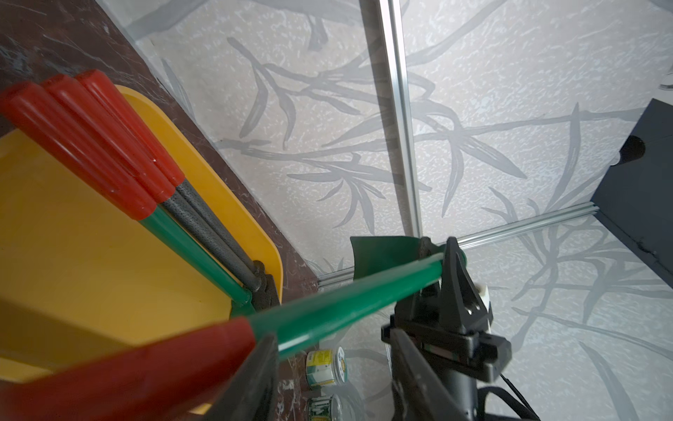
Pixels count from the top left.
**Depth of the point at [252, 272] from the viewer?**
43.1 cm

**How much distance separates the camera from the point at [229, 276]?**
35.7 cm

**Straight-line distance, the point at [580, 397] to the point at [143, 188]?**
93.1 cm

